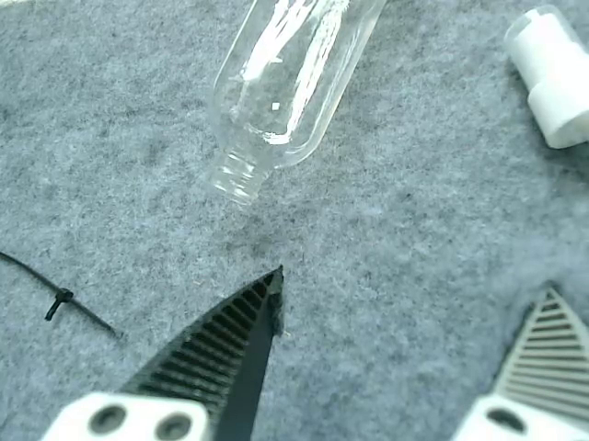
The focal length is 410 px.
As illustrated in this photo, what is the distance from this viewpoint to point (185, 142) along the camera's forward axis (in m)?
0.179

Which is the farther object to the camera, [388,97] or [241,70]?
[241,70]

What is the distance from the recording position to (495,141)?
14.0 cm

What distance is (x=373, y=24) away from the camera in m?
0.167

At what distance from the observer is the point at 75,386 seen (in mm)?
164

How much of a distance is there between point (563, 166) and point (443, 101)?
4.5 centimetres

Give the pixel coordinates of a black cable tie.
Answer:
[60, 298]

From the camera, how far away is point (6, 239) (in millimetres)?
195

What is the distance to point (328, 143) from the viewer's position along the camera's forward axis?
0.521 feet

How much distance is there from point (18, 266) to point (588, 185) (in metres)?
0.226

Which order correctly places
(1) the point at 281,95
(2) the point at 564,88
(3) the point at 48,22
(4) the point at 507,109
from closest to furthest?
1. (2) the point at 564,88
2. (4) the point at 507,109
3. (1) the point at 281,95
4. (3) the point at 48,22

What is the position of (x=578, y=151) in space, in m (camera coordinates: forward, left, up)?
(0.132, -0.090, 0.022)

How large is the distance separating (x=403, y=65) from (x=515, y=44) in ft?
0.124

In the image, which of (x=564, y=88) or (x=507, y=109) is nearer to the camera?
(x=564, y=88)

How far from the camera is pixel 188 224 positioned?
6.60 inches

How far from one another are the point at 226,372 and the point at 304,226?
0.071 m

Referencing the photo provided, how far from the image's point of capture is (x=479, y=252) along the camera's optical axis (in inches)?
5.23

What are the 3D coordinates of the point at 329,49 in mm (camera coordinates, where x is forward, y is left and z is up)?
(170, -14, 70)
